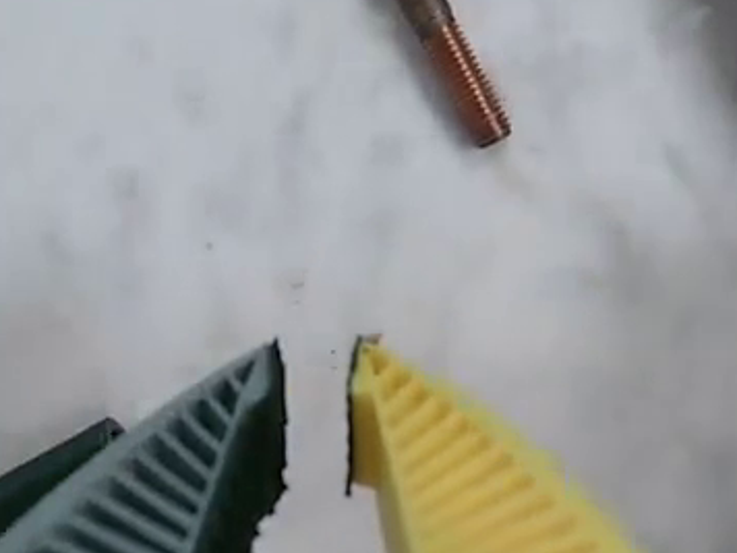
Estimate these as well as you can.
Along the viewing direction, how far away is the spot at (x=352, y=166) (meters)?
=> 0.207 m
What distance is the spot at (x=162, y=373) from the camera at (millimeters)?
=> 203 mm
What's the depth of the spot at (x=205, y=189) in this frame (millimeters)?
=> 205 mm
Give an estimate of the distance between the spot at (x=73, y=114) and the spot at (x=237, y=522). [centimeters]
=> 12.7 cm
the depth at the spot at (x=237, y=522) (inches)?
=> 4.1 in
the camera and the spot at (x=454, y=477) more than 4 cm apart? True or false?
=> true
